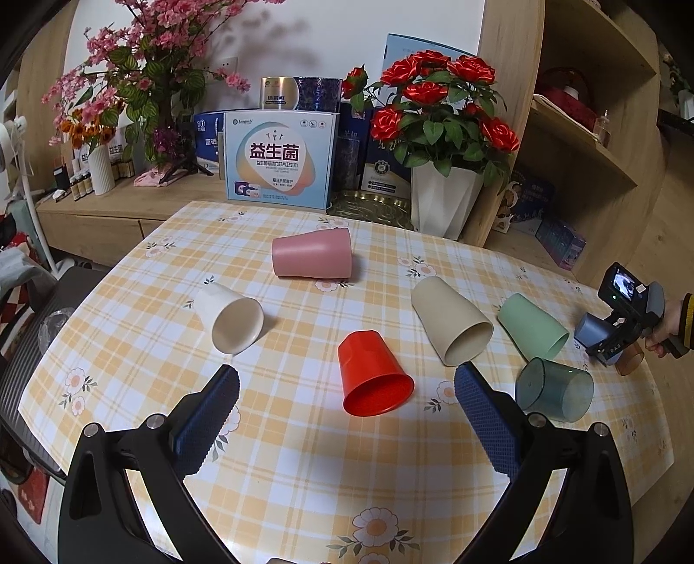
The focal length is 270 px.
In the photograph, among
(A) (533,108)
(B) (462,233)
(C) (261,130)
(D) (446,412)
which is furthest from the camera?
(B) (462,233)

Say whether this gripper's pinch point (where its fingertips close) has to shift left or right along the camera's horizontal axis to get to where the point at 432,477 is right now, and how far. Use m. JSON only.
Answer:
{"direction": "right", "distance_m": 0.081}

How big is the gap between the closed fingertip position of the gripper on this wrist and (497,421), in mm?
79

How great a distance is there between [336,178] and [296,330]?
525 mm

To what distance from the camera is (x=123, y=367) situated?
0.220 m

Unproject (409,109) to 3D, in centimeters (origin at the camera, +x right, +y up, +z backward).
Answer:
(11.1, 30.8, -37.6)

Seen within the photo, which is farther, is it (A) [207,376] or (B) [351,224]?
(B) [351,224]

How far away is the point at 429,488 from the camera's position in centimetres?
18.4

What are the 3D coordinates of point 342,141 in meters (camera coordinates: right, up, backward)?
(-0.009, 0.390, -0.634)

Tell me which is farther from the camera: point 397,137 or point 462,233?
point 462,233

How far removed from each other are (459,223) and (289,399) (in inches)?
19.64

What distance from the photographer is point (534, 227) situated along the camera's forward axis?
0.743m

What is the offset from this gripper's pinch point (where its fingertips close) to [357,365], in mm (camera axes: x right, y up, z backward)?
(11, -32, -93)

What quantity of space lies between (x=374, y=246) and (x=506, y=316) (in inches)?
10.26

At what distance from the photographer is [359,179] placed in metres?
0.750

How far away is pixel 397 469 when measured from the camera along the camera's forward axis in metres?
0.198

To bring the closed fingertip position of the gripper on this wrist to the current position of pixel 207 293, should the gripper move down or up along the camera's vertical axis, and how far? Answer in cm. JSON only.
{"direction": "up", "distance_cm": 2.9}

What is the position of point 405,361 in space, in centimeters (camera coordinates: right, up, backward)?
(6.9, -8.4, -29.5)

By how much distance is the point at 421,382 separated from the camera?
0.275m

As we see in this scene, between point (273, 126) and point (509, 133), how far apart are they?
0.486 meters

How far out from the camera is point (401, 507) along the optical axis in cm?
16.9

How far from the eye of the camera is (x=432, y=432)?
0.230m

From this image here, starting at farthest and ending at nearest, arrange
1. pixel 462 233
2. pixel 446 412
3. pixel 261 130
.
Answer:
pixel 462 233 > pixel 261 130 > pixel 446 412

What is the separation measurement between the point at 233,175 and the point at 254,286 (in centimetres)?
40.3

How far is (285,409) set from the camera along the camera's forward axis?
0.233 meters

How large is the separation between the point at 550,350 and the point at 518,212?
603 mm

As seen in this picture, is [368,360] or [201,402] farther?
[368,360]
